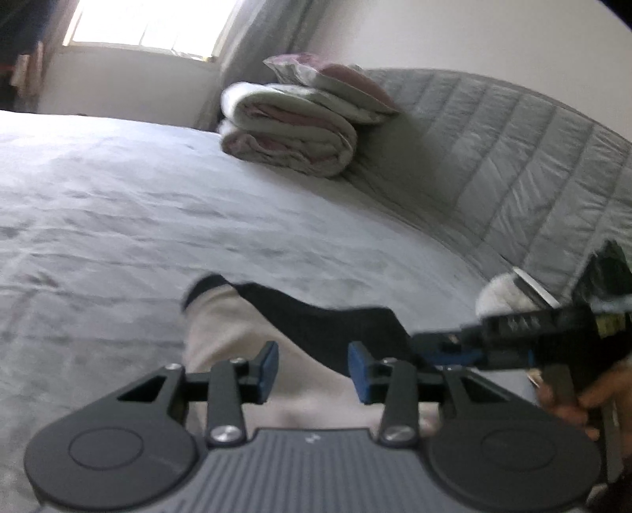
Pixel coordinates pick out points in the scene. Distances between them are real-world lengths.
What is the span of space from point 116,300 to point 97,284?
0.104 ft

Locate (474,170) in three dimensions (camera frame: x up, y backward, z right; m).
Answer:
(0.334, -0.776, 0.506)

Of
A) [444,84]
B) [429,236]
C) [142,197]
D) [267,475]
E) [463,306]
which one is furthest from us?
[444,84]

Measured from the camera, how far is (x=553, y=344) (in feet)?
0.48

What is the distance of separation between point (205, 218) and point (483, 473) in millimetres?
458

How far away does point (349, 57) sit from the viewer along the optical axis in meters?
1.48

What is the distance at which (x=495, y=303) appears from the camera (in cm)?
48.4

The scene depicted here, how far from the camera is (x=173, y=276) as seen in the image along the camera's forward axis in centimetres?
28.5

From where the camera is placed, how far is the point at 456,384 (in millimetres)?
79

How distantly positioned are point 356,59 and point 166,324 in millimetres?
1870

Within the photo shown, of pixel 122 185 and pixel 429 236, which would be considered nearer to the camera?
pixel 122 185

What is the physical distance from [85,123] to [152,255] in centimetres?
102.3

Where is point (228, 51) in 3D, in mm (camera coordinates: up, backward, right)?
(1754, -1727, -643)

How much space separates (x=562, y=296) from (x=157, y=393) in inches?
31.41

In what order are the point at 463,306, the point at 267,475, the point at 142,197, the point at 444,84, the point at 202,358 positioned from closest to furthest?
the point at 267,475
the point at 202,358
the point at 142,197
the point at 463,306
the point at 444,84

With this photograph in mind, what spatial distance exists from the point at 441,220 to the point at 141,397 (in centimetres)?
90.9

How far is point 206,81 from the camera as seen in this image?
6.116 ft

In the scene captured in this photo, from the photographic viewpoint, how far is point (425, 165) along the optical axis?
3.023 feet

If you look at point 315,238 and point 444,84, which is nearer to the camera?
point 315,238

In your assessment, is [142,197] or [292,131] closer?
[142,197]

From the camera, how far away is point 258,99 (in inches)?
33.75

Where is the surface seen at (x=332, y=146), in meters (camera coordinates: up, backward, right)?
(0.501, -1.048, 0.081)

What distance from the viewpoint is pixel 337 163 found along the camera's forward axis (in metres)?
1.07
